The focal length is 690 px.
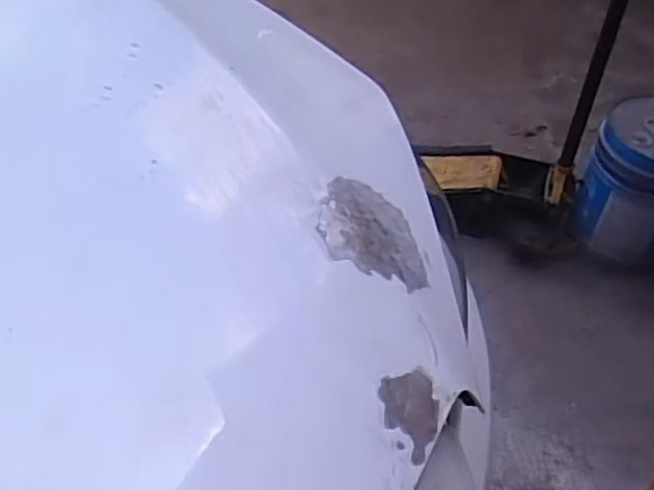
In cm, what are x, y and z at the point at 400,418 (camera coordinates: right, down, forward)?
(5.1, 11.9, 47.1)

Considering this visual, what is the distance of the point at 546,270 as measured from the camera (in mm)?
1718

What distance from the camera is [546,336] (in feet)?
5.275

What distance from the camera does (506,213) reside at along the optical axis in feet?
5.743

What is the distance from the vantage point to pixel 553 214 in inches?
68.98

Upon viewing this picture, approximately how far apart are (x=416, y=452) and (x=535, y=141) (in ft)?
6.233

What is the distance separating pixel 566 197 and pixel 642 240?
207 mm

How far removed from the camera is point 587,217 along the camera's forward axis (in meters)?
1.731

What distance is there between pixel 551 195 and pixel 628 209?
0.604 feet

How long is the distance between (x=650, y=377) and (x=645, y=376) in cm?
1.1

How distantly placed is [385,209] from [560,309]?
1168 mm

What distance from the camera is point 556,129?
228.4 cm

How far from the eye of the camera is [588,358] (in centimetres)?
156.0

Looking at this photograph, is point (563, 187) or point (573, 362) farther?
point (563, 187)

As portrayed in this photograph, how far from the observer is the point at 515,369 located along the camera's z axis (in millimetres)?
1557

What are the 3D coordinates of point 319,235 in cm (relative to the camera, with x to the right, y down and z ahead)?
(-0.5, -0.7, 54.4)

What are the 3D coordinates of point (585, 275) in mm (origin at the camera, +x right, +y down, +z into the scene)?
(639, 76, 1697)

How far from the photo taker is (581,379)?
5.008 ft

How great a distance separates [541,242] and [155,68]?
1.332 meters
